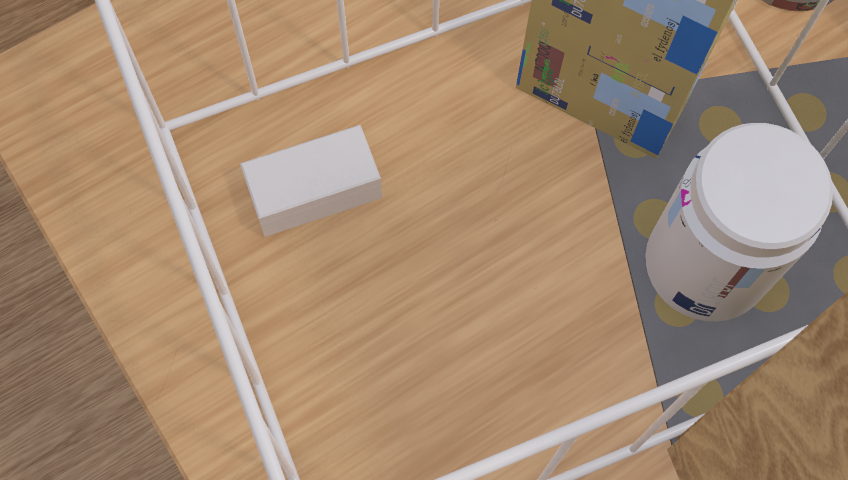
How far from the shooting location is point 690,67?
0.534 metres

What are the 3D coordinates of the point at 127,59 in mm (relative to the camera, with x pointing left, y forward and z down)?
(116, 460, -70)

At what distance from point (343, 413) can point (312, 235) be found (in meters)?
0.095

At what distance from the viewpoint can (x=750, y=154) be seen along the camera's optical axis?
508 mm

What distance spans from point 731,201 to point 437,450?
187 millimetres

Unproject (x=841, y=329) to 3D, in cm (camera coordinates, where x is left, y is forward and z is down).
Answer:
(-12.3, 34.7, 2.6)

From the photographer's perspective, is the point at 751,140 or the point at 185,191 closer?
the point at 751,140

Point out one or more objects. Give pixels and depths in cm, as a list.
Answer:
- jar (738,221): 49.7 cm

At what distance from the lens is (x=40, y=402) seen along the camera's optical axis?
4.510 feet

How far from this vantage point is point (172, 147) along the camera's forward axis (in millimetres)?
619

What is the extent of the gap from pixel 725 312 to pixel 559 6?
169 millimetres

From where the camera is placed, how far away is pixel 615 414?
0.414 meters

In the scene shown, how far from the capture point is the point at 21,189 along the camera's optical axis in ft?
2.030

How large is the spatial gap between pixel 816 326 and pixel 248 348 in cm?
30.3

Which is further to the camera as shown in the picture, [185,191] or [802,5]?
[802,5]

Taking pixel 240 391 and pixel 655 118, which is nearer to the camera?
pixel 240 391

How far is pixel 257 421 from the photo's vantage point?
0.412m

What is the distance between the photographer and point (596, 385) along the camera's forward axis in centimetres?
58.6
